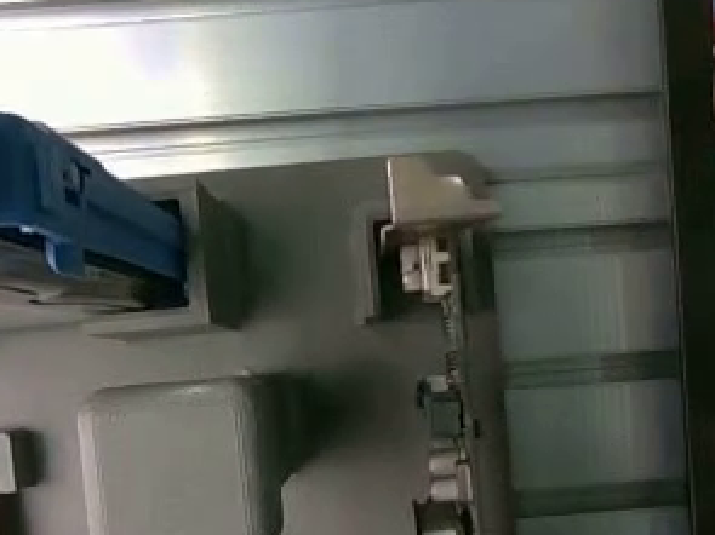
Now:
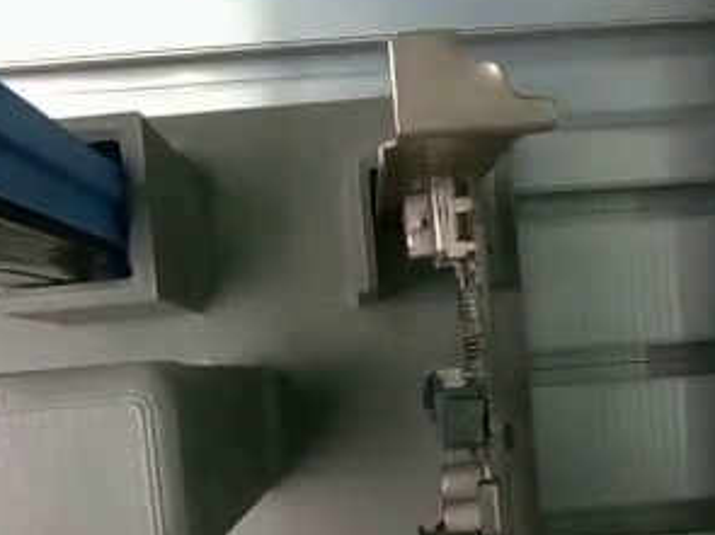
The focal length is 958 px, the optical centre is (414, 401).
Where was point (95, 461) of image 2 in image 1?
[205, 440]
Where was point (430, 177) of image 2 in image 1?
[419, 237]
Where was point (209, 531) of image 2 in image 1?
[272, 486]
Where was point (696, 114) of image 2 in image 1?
[638, 168]
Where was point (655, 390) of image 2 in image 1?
[606, 392]
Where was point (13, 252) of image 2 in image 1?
[107, 291]
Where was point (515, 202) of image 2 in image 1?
[491, 239]
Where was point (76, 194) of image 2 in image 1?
[153, 247]
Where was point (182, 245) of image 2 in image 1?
[225, 278]
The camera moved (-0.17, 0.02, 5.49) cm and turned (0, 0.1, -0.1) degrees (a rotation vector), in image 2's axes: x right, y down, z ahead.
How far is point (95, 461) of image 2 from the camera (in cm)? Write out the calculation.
Match in image 1: (205, 440)
Lens distortion: small
With the camera's turn undone = (205, 440) rotated by (0, -0.1, 0.1) degrees = (203, 440)
Parallax in x = 203 - 95 = 108 px
Pixels from centre = 203 - 414 = -211 px
Depth = (focal length * move right - pixels from centre * move ahead) / parallax = (958 * (-0.17) - (-211) * 5.49) / 108 = (-162.86 - (-1158.39)) / 108 = 995.53 / 108 = 9.2 cm
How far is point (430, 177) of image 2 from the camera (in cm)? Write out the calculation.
Match in image 1: (419, 237)
Lens distortion: small
With the camera's turn undone = (419, 237) rotated by (0, -0.1, 0.1) degrees = (418, 237)
Parallax in y = 237 - 177 = 60 px
Pixels from centre = 237 - 401 = -164 px
Depth = (focal length * move down - pixels from centre * move ahead) / parallax = (958 * 0.02 - (-164) * 5.49) / 60 = (19.16 - (-900.36)) / 60 = 919.52 / 60 = 15.3 cm
